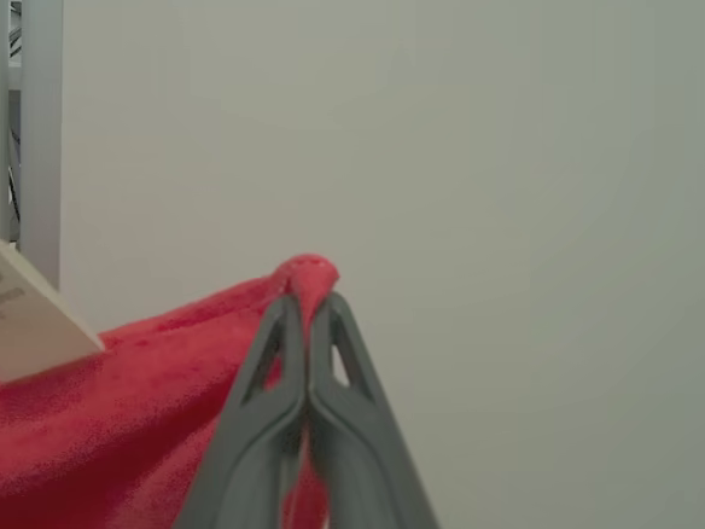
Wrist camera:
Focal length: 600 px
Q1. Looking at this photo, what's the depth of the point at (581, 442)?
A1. Roughly 34.8 centimeters

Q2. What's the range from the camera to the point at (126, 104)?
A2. Roughly 35.6 centimeters

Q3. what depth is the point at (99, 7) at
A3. Roughly 35.0 centimeters

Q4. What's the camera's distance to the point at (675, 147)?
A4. Roughly 32.3 centimeters

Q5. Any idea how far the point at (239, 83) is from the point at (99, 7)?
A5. Roughly 10.1 centimeters

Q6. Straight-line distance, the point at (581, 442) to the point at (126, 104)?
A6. Roughly 33.3 centimeters

